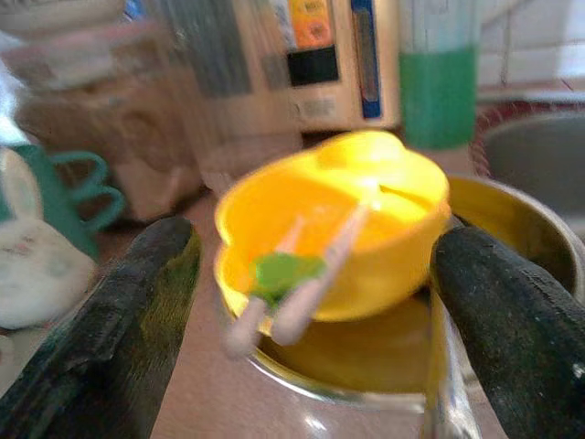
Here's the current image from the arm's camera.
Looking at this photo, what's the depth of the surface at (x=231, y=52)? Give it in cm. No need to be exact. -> 27
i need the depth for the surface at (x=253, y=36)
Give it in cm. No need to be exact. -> 27
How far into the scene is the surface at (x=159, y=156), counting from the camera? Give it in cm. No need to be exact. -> 28
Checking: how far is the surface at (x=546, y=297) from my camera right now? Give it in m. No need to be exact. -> 0.06
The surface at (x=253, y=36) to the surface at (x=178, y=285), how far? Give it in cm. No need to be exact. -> 24
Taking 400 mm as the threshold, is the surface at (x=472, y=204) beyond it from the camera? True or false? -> False
